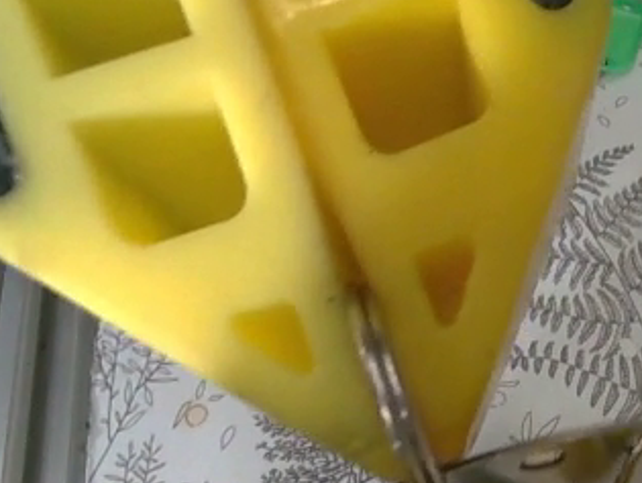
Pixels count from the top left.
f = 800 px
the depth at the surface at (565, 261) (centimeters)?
Looks like 27.2 cm.
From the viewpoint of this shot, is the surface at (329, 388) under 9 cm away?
Yep.
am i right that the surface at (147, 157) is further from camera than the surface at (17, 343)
Nope.
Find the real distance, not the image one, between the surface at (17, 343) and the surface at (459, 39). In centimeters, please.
Around 27.9 cm.
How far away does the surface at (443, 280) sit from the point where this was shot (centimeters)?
I'd estimate 6.1 cm.
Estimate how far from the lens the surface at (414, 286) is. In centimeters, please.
Close to 6.0 cm.
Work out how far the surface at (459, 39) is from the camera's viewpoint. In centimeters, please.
Around 6.0 cm.
